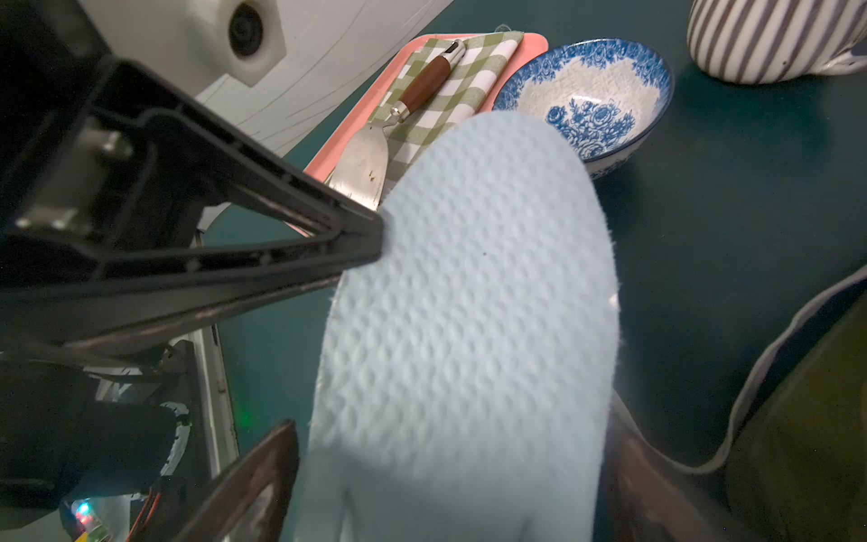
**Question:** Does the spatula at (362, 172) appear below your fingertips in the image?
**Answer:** no

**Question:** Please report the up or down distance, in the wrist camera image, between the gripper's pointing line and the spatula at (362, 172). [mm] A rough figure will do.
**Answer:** 25 mm up

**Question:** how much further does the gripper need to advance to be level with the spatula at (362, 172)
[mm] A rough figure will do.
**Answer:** 284 mm

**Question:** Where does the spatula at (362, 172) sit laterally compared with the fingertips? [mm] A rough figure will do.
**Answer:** 87 mm left

